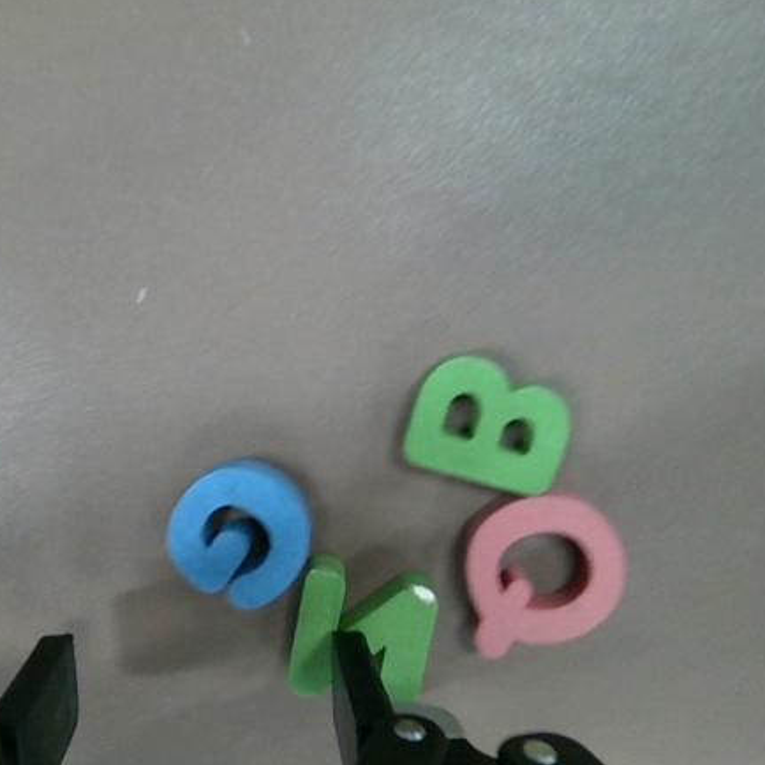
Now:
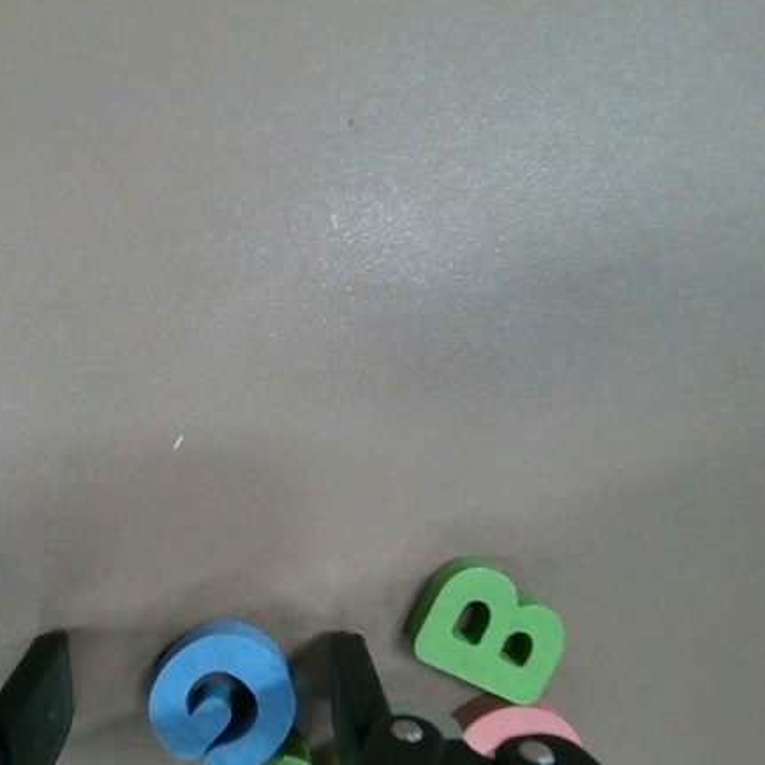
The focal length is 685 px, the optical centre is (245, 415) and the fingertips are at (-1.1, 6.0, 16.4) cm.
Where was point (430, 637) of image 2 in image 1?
[421, 439]
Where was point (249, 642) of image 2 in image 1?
[253, 476]
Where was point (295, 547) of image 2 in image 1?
[282, 378]
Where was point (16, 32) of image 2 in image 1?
out of view
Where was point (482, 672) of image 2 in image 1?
[482, 467]
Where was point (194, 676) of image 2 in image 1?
[206, 511]
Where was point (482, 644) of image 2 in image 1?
[476, 438]
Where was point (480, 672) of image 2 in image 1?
[480, 467]
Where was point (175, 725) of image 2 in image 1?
[195, 559]
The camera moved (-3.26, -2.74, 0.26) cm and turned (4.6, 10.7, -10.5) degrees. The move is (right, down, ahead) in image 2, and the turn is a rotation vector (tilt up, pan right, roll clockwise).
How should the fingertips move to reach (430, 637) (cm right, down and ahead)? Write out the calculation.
Same point in image 1: (421, 439)
Lens distortion: small
Without the rotation = (421, 439) rotated by (-4.6, -10.7, 10.5) degrees = (279, 512)
Disparity in x = 279 - 430 = -151 px
Pixels from centre = 279 - 245 = 34 px
Depth = (focal length * move right - pixels from centre * move ahead) / disparity = (685 * (-3.26) - 34 * 0.26) / (-151) = (-2233.1 - 8.84) / (-151) = -2241.94 / (-151) = 14.8 cm
Right of the camera = (x - centre x) * depth / focal length = (430 - 245) * 14.8 / 685 = 4.0 cm
Down from the camera = (y - centre y) * depth / focal length = (637 - 415) * 14.8 / 685 = 4.8 cm
Offset = (right, down, depth) - fingertips = (4.0, 4.8, 14.8) - (-1.1, 6.0, 16.4) = (5.1, -1.2, -1.6) cm
Would the fingertips close on that exact spot? no
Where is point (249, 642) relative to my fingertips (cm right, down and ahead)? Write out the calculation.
Same point in image 1: (253, 476)
Lens distortion: small
Without the rotation = (253, 476) rotated by (-4.6, -10.7, 10.5) degrees = (107, 522)
Disparity in x = 107 - 249 = -142 px
Pixels from centre = 107 - 245 = -138 px
Depth = (focal length * move right - pixels from centre * move ahead) / disparity = (685 * (-3.26) - (-138) * 0.26) / (-142) = (-2233.1 - (-35.88)) / (-142) = -2197.22 / (-142) = 15.5 cm
Right of the camera = (x - centre x) * depth / focal length = (249 - 245) * 15.5 / 685 = 0.1 cm
Down from the camera = (y - centre y) * depth / focal length = (642 - 415) * 15.5 / 685 = 5.1 cm
Offset = (right, down, depth) - fingertips = (0.1, 5.1, 15.5) - (-1.1, 6.0, 16.4) = (1.2, -0.9, -0.9) cm
Would the fingertips close on that exact spot? yes
